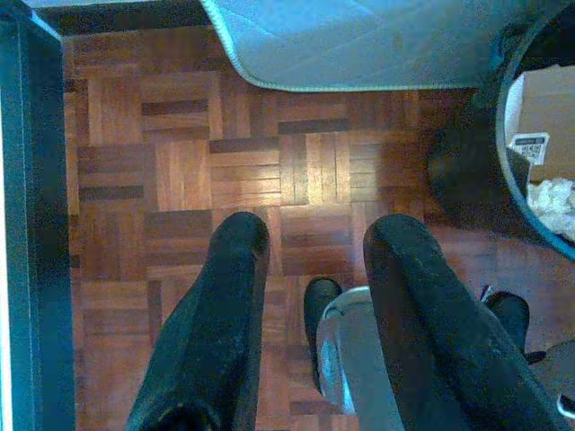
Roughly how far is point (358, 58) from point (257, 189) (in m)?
0.262

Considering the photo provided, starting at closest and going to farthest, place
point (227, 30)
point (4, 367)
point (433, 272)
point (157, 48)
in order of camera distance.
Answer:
point (433, 272), point (227, 30), point (4, 367), point (157, 48)

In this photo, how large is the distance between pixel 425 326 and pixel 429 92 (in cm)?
62.3

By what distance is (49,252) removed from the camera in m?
0.583

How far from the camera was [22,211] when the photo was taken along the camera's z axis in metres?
0.535

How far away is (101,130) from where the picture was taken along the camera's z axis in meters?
0.630

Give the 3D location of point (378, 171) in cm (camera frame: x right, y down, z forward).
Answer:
(14.7, -7.1, 61.4)

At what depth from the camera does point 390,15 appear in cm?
35.9

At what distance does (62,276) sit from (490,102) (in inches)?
26.26

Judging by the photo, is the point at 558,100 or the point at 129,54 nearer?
the point at 558,100

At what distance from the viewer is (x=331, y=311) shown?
0.953ft

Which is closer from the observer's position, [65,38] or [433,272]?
[433,272]

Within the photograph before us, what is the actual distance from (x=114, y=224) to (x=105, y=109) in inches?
7.94

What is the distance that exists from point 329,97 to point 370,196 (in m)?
0.180

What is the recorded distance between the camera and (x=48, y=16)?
57.9 centimetres

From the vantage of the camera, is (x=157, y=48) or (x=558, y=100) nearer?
(x=558, y=100)

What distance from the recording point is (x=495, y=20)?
14.65 inches

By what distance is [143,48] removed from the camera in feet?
2.050

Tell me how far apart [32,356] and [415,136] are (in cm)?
68.4

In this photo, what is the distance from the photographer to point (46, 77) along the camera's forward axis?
0.589 metres

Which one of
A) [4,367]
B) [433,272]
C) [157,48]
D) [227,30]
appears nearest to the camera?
[433,272]

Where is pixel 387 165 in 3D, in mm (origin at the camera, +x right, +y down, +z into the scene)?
(162, -81, 613)

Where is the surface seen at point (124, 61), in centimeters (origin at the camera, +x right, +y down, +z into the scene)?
(-28.8, -26.4, 62.6)
